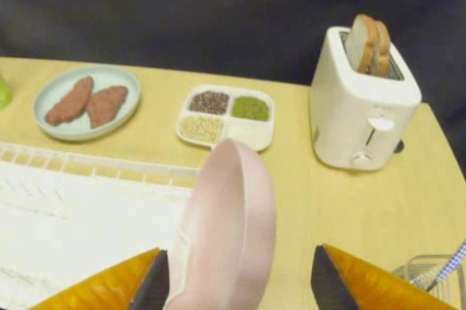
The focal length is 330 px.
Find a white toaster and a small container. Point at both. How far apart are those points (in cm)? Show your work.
White toaster: at (362, 104), depth ≈ 40.5 cm
Small container: at (208, 121), depth ≈ 53.4 cm
Gap across the image ≈ 21.2 cm
Depth gap = 53.4 - 40.5 = 12.9 cm
Distance = √(gap across the image² + depth gap²) = √(21.2² + 12.9²) = 24.8 cm
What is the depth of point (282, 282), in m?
0.35
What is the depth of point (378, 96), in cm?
39.6
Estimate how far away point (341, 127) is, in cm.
44.1
